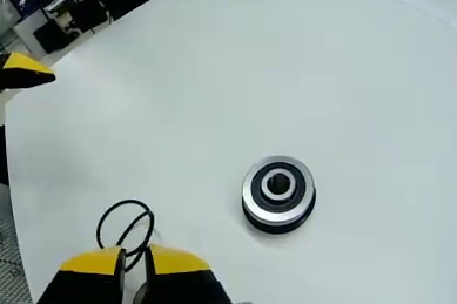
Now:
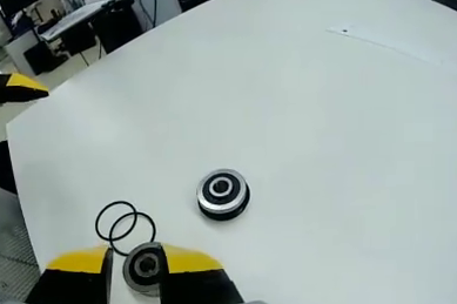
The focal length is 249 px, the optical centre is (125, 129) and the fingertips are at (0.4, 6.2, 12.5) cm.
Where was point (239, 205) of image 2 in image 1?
[303, 214]
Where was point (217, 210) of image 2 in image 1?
[274, 221]
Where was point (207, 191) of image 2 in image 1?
[258, 191]
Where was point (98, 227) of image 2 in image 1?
[102, 226]
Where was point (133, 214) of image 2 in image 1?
[147, 215]
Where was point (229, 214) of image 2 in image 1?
[290, 226]
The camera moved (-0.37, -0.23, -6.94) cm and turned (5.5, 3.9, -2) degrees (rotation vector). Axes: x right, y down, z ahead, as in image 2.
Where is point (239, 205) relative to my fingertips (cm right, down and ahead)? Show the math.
Same point in image 1: (303, 214)
Lens distortion: too large to triangulate
Depth ≈ 17.0 cm
Right of the camera ≈ 8.7 cm
Down from the camera ≈ 5.8 cm
From the fingertips = (right, down, depth) - fingertips = (8.7, 5.8, 17.0) - (0.4, 6.2, 12.5) = (8.3, -0.4, 4.5) cm
Would closing now pinch that exact spot? no
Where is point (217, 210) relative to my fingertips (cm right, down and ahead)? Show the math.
Same point in image 1: (274, 221)
Lens distortion: too large to triangulate
Depth ≈ 17.2 cm
Right of the camera ≈ 7.0 cm
Down from the camera ≈ 6.1 cm
From the fingertips = (right, down, depth) - fingertips = (7.0, 6.1, 17.2) - (0.4, 6.2, 12.5) = (6.6, -0.1, 4.7) cm
Would closing now pinch that exact spot? no
